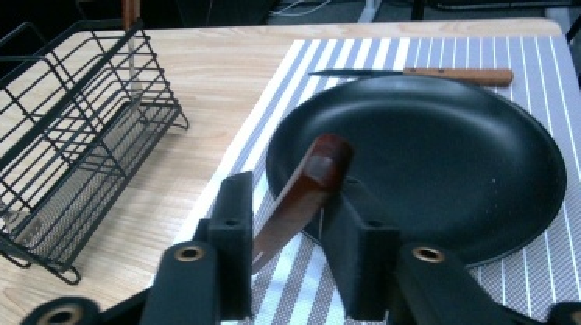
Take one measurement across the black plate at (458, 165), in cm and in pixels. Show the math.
True size ≈ 21.0 cm
Edges: (294, 110), (559, 207)
Size in the image = √((559 − 294)² + (207 − 110)²) = 282 px
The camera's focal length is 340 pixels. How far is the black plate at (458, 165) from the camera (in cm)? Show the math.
Distance from the camera = focal length × true size ÷ size in the image = 340 × 21.0 ÷ 282 = 25.3 cm
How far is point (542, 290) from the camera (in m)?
0.21
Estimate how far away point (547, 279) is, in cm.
20.9
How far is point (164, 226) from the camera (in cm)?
30.6
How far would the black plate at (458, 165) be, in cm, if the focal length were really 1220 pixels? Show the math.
Distance from the camera = focal length × true size ÷ size in the image = 1220 × 21.0 ÷ 282 = 90.9 cm
